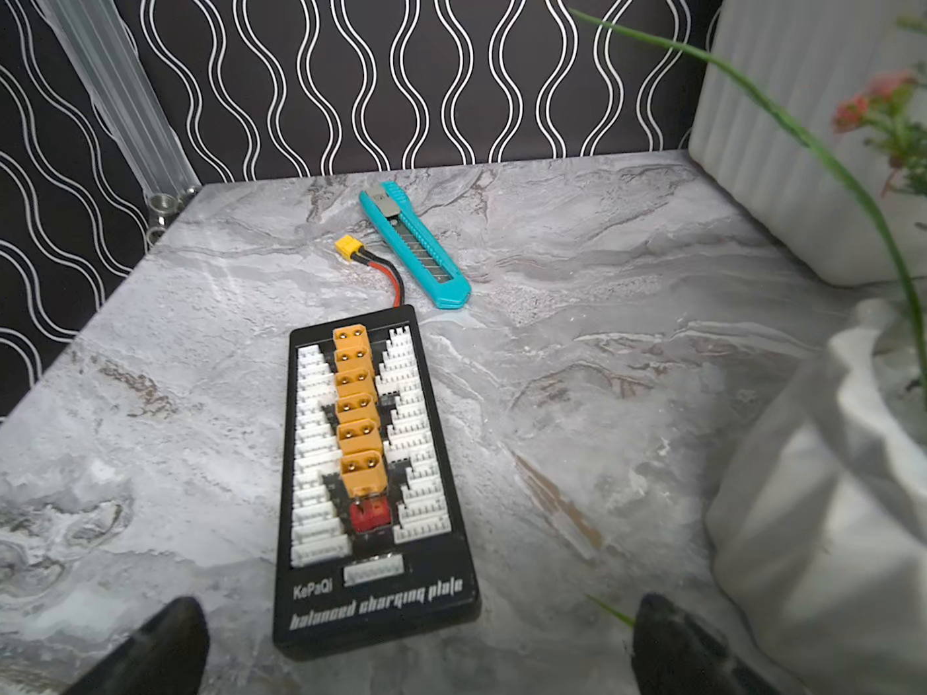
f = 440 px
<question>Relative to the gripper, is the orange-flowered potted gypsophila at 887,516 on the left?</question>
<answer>No.</answer>
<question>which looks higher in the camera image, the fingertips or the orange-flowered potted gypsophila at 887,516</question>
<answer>The orange-flowered potted gypsophila at 887,516.</answer>
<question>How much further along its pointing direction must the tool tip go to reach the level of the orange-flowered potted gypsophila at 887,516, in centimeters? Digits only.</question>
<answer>0.9</answer>
